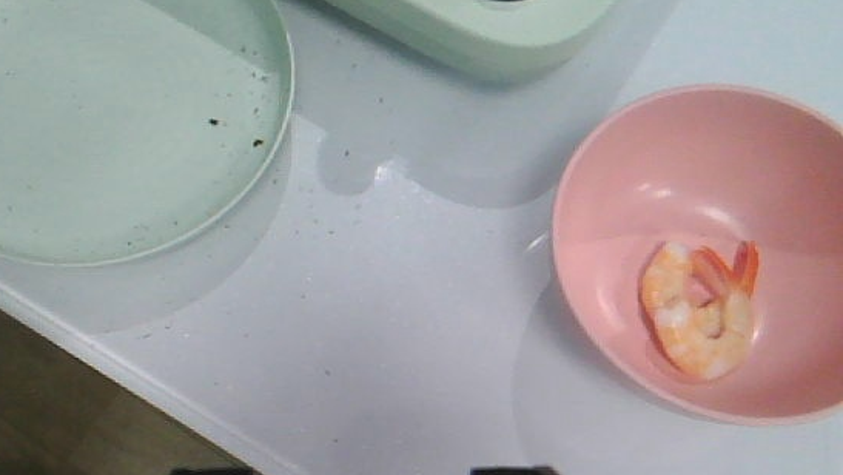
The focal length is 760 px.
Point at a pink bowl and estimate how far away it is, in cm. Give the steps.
Location: (711, 165)
Edge pixels: (698, 87), (698, 412)
Size in pixels = 412 - 87 = 325 px
Real size ≈ 12.8 cm
Distance = focal length * real size / size in pixels = 760 * 12.8 / 325 = 29.9 cm
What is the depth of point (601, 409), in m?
0.324
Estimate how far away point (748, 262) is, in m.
0.330
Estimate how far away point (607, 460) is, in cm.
31.7
